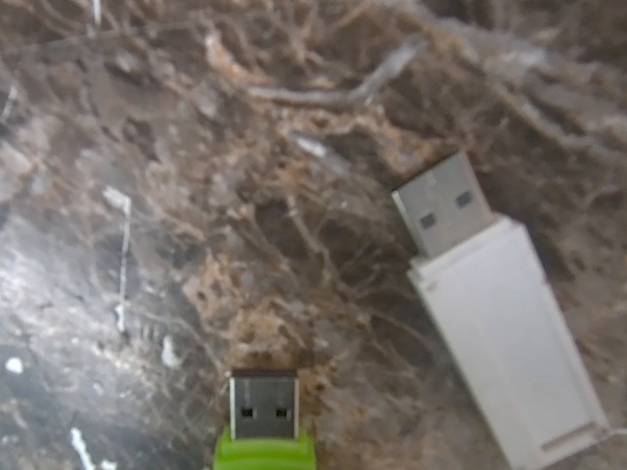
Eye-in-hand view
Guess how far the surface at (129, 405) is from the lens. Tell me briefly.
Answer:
The surface at (129, 405) appears at a camera distance of 8.3 centimetres.
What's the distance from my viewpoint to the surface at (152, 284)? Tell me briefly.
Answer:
From the lens, the surface at (152, 284) is about 7.9 centimetres away.
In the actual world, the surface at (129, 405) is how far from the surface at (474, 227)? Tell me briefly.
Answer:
Measured point to point, the surface at (129, 405) and the surface at (474, 227) are 6.8 centimetres apart.
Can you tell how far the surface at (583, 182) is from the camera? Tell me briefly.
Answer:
In camera coordinates, the surface at (583, 182) has a depth of 8.2 centimetres.
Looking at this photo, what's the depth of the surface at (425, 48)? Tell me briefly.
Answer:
From the viewpoint of this photo, the surface at (425, 48) is 7.6 centimetres away.
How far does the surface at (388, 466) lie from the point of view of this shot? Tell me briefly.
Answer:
The surface at (388, 466) lies at roughly 8.9 centimetres from the camera.
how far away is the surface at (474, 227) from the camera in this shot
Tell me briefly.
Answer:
Measured from the camera, the surface at (474, 227) is 7.5 centimetres away.
